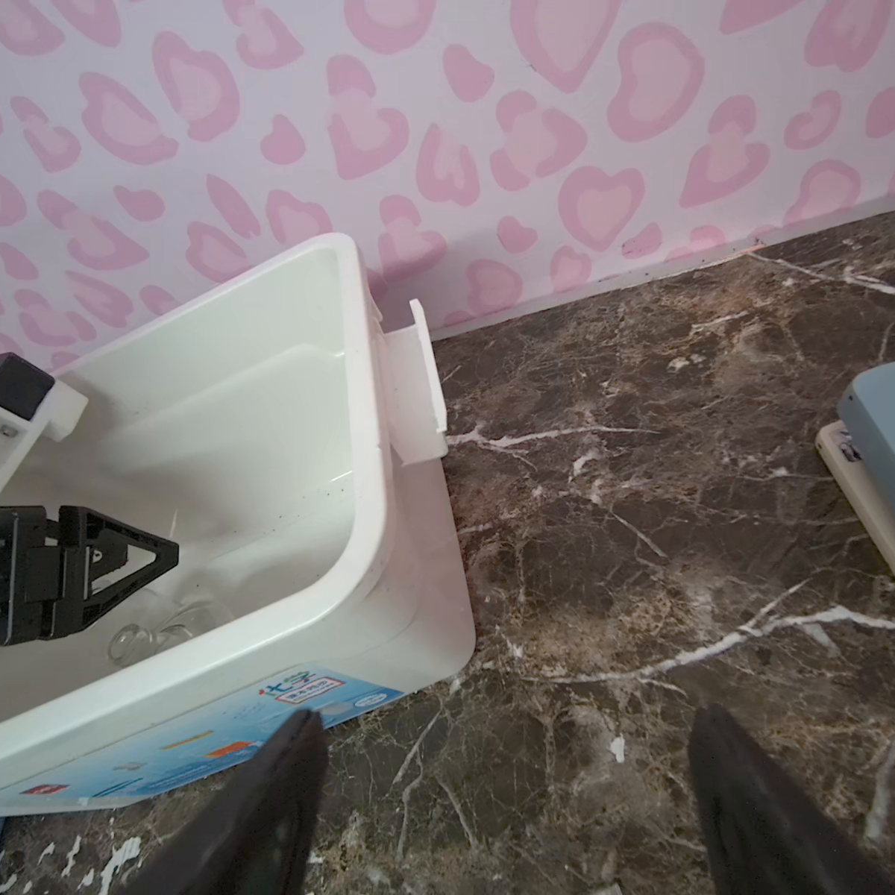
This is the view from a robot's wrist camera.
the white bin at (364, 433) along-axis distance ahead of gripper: 5.0 inches
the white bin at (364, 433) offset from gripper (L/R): left: 2.1 inches
